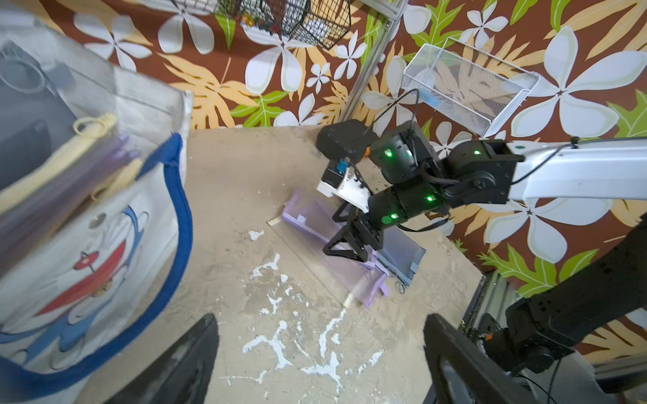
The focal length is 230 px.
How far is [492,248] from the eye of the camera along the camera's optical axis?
2.283 feet

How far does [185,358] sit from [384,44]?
0.94 m

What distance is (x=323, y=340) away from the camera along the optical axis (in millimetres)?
368

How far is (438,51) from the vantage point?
67.7 cm

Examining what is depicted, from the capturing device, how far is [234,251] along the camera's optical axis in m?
0.40

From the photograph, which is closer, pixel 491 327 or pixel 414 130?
pixel 414 130

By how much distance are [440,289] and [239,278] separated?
18.47 inches

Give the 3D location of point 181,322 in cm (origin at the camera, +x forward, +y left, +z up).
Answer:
(30.8, 19.2, -15.7)

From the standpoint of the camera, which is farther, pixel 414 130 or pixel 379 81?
pixel 379 81

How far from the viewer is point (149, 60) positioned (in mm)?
441

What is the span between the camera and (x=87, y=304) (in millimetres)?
221

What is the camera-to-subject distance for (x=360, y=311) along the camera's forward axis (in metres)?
0.43

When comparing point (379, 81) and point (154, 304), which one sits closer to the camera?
point (154, 304)

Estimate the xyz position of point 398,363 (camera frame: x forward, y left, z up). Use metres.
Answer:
(0.393, -0.133, -0.266)

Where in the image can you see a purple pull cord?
(378, 284)

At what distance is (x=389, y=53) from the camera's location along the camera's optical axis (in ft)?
2.61

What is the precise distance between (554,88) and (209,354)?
2.613 feet

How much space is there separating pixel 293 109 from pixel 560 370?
0.96 metres
